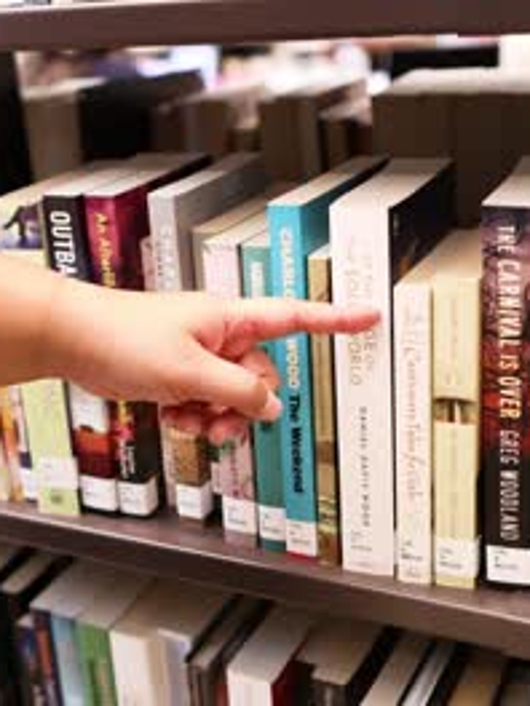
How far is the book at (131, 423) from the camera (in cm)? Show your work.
Endpoints: (170, 154), (117, 511)
Real size: about 33.7 cm
Size in pixels = sqrt((170 - 117)^2 + (511 - 154)^2) = 361 px
Focal length: about 1050 px
Distance from the camera = focal length * real size / size in pixels = 1050 * 33.7 / 361 = 98.0 cm
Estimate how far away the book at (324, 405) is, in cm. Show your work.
Endpoints: (320, 247), (327, 562)
Real size: about 26.5 cm
Size in pixels = sqrt((327 - 320)^2 + (562 - 247)^2) = 315 px
Distance from the camera = focal length * real size / size in pixels = 1050 * 26.5 / 315 = 88.3 cm
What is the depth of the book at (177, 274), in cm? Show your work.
Endpoints: (237, 154), (177, 511)
Real size: about 32.3 cm
Size in pixels = sqrt((237 - 177)^2 + (511 - 154)^2) = 362 px
Distance from the camera = focal length * real size / size in pixels = 1050 * 32.3 / 362 = 93.7 cm
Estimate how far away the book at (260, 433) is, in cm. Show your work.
Endpoints: (255, 238), (274, 550)
Real size: about 27.6 cm
Size in pixels = sqrt((274 - 255)^2 + (550 - 238)^2) = 313 px
Distance from the camera = focal length * real size / size in pixels = 1050 * 27.6 / 313 = 92.6 cm
